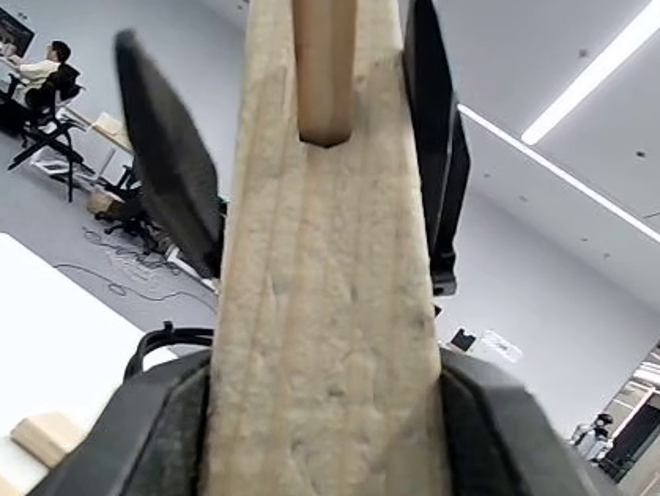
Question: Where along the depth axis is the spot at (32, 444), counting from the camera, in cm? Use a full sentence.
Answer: The spot at (32, 444) lies at roughly 33.1 cm from the camera.

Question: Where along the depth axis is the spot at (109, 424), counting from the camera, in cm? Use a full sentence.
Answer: The spot at (109, 424) lies at roughly 6.1 cm from the camera.

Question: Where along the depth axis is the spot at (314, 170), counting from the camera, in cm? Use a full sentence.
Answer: The spot at (314, 170) lies at roughly 10.2 cm from the camera.

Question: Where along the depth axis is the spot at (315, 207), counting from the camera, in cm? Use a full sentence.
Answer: The spot at (315, 207) lies at roughly 9.8 cm from the camera.

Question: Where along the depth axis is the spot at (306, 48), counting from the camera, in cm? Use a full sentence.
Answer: The spot at (306, 48) lies at roughly 9.8 cm from the camera.

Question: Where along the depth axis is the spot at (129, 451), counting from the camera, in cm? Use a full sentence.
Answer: The spot at (129, 451) lies at roughly 5.6 cm from the camera.

